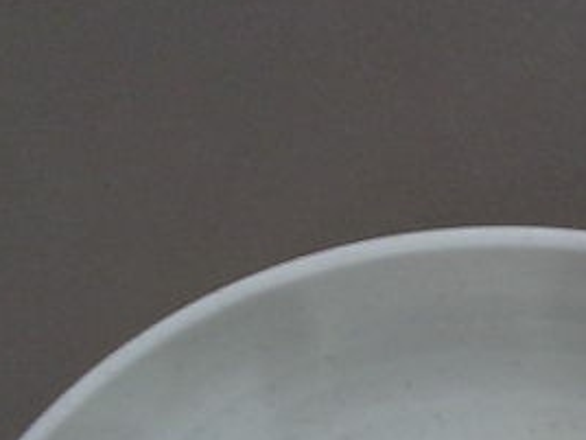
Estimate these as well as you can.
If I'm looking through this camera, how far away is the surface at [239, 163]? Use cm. 18.2 cm
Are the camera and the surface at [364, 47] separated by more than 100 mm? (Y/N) Y
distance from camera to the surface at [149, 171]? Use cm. 18.6 cm
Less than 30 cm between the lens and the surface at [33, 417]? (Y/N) Y
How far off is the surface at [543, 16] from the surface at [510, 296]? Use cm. 5.0 cm
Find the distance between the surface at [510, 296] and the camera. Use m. 0.149 m
